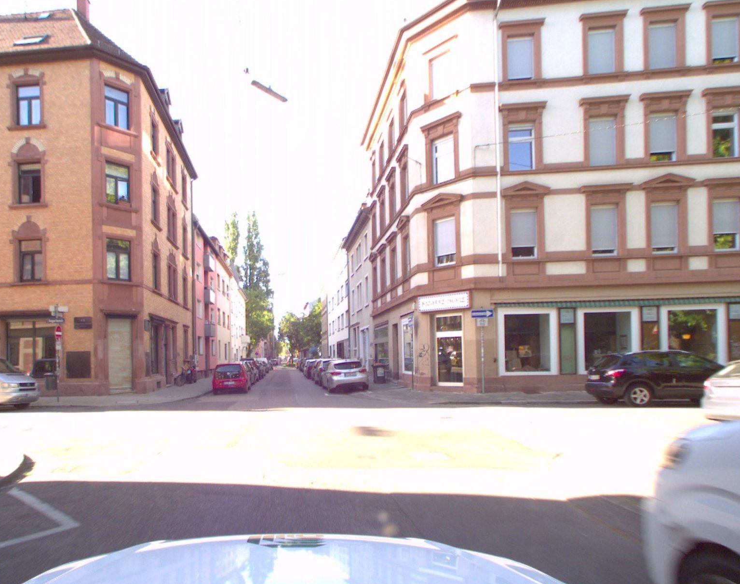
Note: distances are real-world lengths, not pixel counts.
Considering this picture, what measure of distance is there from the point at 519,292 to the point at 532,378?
3.17 metres

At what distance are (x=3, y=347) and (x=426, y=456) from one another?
19080 mm

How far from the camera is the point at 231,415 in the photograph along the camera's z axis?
11.7m

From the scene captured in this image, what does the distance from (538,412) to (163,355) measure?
57.9 ft

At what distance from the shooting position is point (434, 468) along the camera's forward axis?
6.37 m

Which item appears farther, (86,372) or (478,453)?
(86,372)

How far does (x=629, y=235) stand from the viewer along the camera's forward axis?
19694 millimetres

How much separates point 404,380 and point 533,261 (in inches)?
295

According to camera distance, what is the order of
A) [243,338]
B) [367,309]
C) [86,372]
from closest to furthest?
1. [86,372]
2. [367,309]
3. [243,338]

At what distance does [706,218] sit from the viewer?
20.0 metres

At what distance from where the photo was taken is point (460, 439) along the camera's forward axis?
8.67m

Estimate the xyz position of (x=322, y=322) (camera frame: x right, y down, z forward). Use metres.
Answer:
(-7.23, 4.57, 69.87)

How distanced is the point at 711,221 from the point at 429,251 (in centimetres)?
969

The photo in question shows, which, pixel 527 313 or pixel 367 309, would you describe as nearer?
pixel 527 313

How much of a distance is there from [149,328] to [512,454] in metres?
17.6

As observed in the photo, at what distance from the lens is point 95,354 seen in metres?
17.4

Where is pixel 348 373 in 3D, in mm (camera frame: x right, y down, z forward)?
(-982, 3553, 20590)

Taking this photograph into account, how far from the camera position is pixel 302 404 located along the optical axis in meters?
15.3

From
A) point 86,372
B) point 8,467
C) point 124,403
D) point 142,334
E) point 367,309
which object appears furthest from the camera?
point 367,309

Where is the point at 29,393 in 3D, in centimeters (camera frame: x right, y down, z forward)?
(-1142, 325, 1364)

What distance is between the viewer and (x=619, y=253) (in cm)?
1979

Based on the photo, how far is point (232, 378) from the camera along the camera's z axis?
67.1 feet
